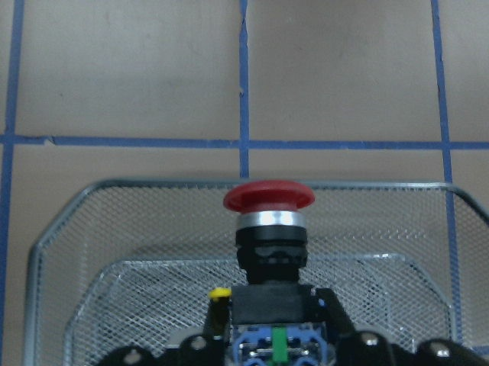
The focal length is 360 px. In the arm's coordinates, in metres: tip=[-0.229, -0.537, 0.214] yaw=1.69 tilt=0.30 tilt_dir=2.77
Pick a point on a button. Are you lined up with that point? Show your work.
Button: pixel (270, 228)
Spot straight below the gripper: (272, 310)
Gap right in the picture ≈ -0.003 m
Gap up in the picture ≈ 0.037 m
Picture right, in the arm's axes = (cos(yaw), sin(yaw)) = (cos(1.69), sin(1.69)) = (-0.119, 0.993)
Picture up, in the arm's axes = (-sin(yaw), cos(yaw)) = (-0.993, -0.119)
Move = gap right × picture right + gap up × picture up = -0.003 × (-0.119, 0.993) + 0.037 × (-0.993, -0.119) = (-0.036, -0.007) m
Goal = tip + move = (-0.229, -0.537) + (-0.036, -0.007) = (-0.265, -0.544) m
Length of the move = √((-0.036)² + (-0.007)²) = 0.037 m
Lined up (within 0.02 m)? 0.037 ≥ 0.02, so no
